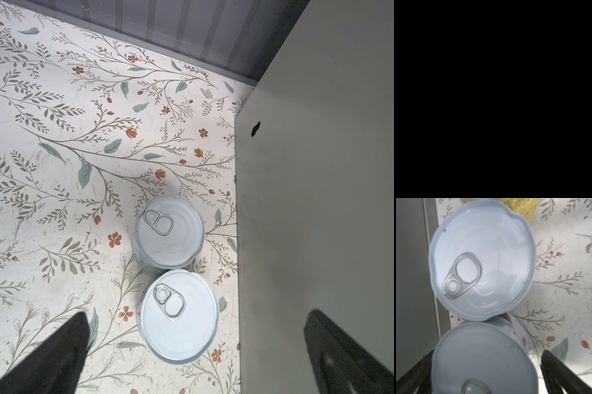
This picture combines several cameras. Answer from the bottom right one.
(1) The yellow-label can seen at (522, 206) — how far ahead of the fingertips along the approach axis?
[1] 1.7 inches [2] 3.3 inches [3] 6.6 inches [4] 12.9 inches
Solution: 1
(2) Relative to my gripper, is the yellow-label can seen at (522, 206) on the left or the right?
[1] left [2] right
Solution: 2
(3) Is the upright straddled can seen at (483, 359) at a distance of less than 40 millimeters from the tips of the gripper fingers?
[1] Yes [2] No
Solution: 1
